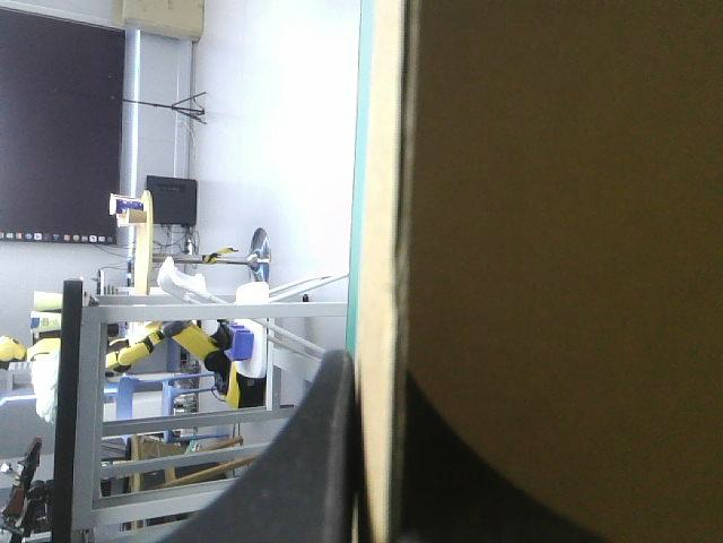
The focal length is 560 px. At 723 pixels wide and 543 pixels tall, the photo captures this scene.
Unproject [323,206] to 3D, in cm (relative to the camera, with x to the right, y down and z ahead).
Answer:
(-19.6, -21.9, 326.2)

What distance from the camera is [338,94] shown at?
3.181 metres

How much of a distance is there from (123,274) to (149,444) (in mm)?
1775

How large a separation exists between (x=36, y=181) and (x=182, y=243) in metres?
1.338

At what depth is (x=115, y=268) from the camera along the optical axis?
520.0cm

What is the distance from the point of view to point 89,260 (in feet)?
16.819

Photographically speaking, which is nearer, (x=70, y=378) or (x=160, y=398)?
(x=70, y=378)

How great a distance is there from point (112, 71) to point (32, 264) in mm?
1925

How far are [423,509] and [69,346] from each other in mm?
1912

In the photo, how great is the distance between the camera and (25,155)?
4962 mm

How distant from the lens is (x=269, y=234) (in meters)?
3.969

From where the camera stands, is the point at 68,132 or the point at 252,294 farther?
the point at 68,132

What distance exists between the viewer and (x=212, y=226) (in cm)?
504.4

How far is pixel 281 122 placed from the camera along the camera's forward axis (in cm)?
386.0

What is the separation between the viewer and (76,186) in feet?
16.802

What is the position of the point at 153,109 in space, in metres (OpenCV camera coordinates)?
(-2.000, -1.321, 5.516)

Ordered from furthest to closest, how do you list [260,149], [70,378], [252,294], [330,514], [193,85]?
[193,85] → [260,149] → [252,294] → [70,378] → [330,514]

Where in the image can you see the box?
(564, 227)
